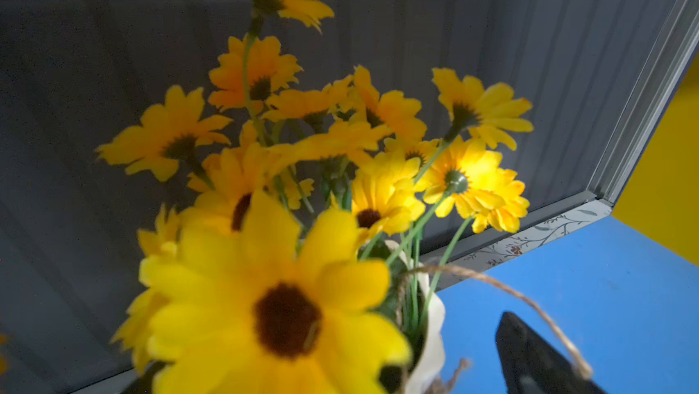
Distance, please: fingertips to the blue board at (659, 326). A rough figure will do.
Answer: 22 cm
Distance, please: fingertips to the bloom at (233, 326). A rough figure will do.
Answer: 5 cm
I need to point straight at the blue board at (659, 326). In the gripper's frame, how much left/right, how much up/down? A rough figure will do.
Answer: right: 19 cm; down: 8 cm
